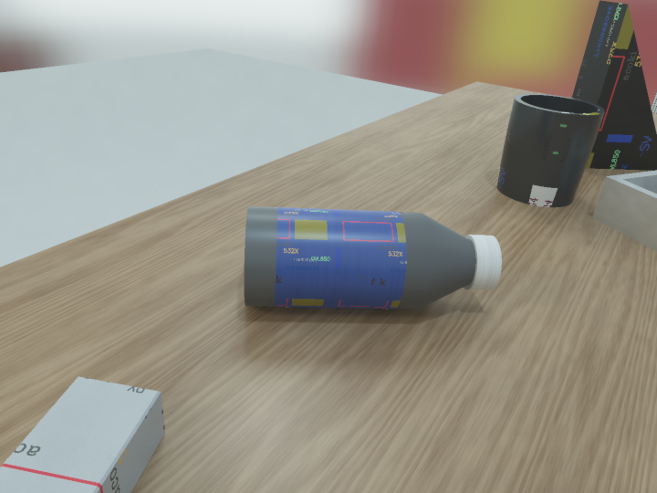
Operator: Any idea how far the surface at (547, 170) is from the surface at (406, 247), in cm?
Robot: 21.9
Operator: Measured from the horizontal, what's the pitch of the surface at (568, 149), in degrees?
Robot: 89
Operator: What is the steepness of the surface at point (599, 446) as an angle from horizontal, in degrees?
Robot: 0
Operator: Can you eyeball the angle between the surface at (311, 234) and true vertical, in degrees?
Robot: 56
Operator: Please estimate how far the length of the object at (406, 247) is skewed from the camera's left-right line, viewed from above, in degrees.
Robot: 4
